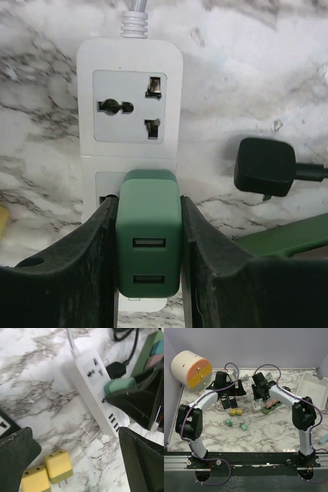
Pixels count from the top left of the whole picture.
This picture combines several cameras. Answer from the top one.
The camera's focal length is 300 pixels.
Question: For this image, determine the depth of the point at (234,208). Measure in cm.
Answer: ~22.0 centimeters.

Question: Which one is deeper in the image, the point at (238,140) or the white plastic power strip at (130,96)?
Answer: The point at (238,140).

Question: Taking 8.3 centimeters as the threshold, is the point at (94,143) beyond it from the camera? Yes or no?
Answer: Yes.

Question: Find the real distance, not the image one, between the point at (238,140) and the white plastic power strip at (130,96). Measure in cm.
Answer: ~9.8 centimeters.

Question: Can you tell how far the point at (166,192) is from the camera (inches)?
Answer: ~5.0 inches.

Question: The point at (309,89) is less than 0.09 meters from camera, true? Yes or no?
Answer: No.

